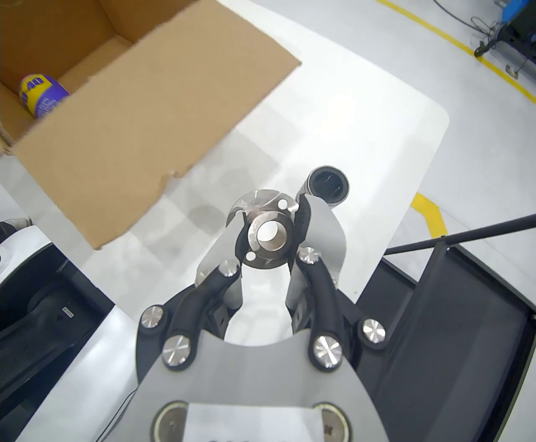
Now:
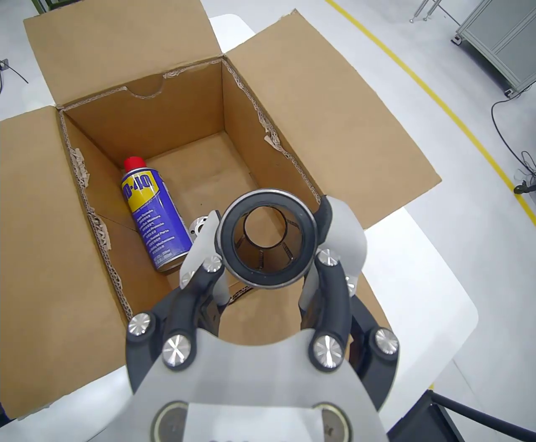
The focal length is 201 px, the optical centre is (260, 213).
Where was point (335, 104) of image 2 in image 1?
out of view
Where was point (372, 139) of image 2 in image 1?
out of view
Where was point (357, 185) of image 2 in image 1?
out of view
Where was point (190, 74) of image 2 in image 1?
out of view
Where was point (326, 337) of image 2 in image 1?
on the gripper
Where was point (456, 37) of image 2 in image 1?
out of view
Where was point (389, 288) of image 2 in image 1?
[336, 111]
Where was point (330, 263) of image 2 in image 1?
moved
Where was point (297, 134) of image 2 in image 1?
out of view
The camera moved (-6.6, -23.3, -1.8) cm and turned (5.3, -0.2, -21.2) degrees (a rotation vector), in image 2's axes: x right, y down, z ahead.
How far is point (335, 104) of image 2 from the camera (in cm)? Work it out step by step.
Same point in image 1: out of view, so can't triangulate
Estimated depth ≈ 24.4 cm
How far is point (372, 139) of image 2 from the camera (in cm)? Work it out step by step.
Same point in image 1: out of view, so can't triangulate
Estimated depth ≈ 23.1 cm
